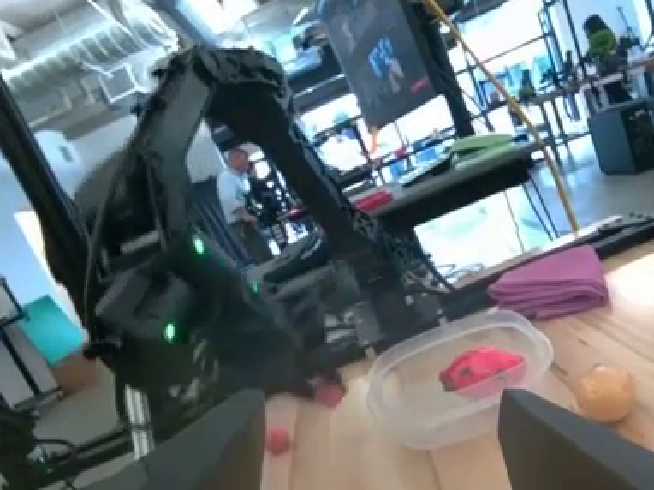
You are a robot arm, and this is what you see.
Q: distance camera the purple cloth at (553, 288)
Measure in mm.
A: about 650 mm
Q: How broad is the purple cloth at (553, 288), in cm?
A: about 12.4 cm
